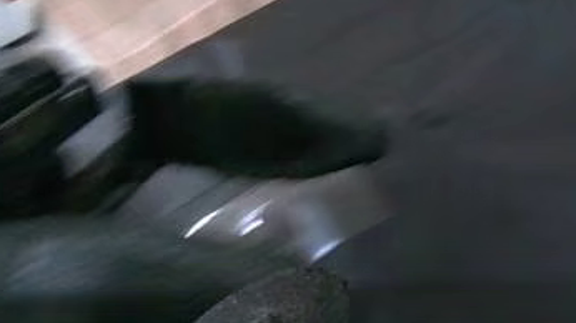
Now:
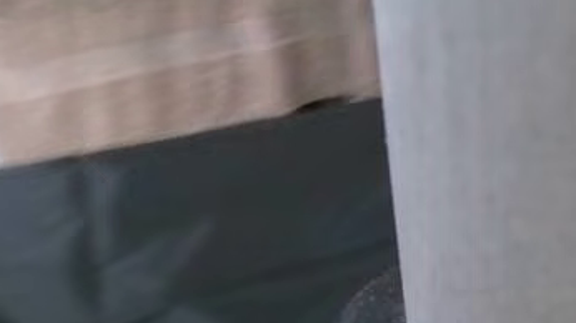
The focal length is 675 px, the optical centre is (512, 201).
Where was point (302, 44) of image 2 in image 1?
out of view
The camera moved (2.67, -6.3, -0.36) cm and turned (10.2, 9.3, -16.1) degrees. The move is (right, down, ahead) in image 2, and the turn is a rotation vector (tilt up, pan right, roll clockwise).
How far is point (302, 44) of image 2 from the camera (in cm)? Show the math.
Same point in image 1: out of view, so can't triangulate
Depth ≈ 91.7 cm
